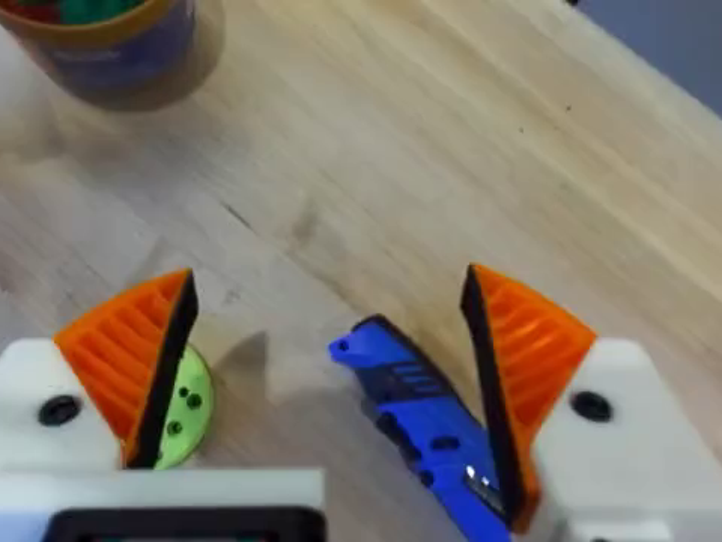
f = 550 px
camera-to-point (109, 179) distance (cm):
38.3
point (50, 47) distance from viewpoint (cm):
31.8
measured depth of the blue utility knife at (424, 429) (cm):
33.5
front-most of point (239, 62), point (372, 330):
point (372, 330)
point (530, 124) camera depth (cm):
44.5
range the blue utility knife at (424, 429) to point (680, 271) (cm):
24.3
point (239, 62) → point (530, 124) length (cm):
23.4
